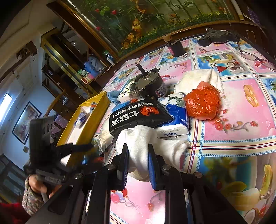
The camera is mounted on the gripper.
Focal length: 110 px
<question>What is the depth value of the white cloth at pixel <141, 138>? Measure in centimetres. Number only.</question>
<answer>11.8</answer>
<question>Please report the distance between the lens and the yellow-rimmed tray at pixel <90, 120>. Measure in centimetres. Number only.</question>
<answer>31.9</answer>
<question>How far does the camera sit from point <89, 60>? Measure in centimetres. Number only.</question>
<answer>154.3</answer>
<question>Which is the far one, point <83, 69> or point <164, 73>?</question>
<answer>point <83, 69></answer>
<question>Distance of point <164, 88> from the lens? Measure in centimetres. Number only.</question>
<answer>20.3</answer>
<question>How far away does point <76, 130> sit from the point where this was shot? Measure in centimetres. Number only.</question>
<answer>43.9</answer>
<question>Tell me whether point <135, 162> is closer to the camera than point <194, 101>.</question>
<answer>Yes</answer>
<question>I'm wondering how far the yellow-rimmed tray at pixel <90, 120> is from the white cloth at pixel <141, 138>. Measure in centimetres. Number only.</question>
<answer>25.4</answer>
